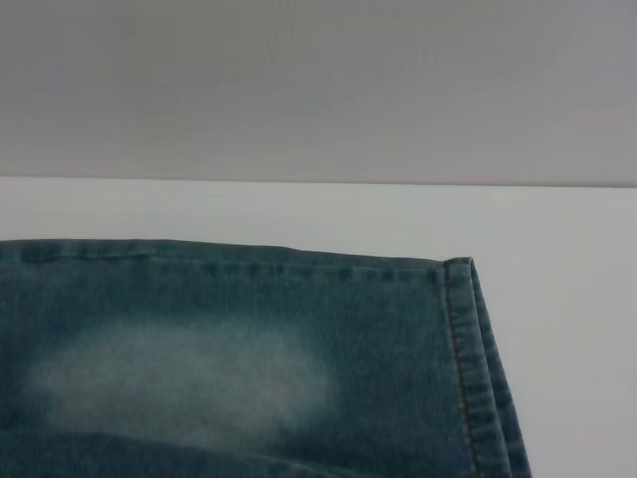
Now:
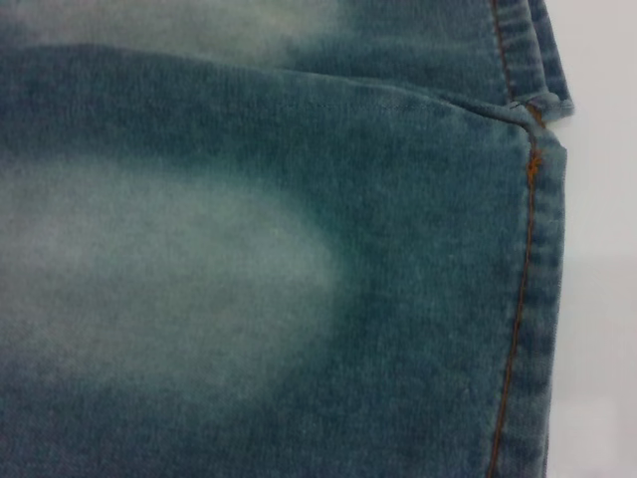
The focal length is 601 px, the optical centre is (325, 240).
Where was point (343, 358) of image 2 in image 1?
out of view
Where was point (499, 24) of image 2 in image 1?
[468, 411]
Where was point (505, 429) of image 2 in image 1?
out of view
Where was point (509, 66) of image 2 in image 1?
[478, 457]
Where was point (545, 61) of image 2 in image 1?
[511, 452]
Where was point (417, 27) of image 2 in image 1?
[395, 409]
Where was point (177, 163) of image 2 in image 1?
out of view
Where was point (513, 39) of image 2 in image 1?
[480, 429]
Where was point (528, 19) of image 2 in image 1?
[493, 410]
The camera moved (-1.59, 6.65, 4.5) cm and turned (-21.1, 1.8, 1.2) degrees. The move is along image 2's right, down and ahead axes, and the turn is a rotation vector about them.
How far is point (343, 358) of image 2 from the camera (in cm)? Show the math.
In image 1: out of view, so can't triangulate
Depth ≈ 21.6 cm
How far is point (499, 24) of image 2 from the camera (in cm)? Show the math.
In image 1: (468, 411)
Lens distortion: small
Corrected for the turn = (468, 411) rotated by (21.1, -1.8, -1.2) degrees = (445, 182)
Parallax in y = 182 - 24 = 158 px
Pixels from centre = 182 - 240 = -58 px
Depth = (focal length × move down - pixels from centre × move ahead) / parallax = (601 × 6.65 - (-58) × 4.5) / 158 = (3996.65 - (-261)) / 158 = 4257.65 / 158 = 26.9 cm
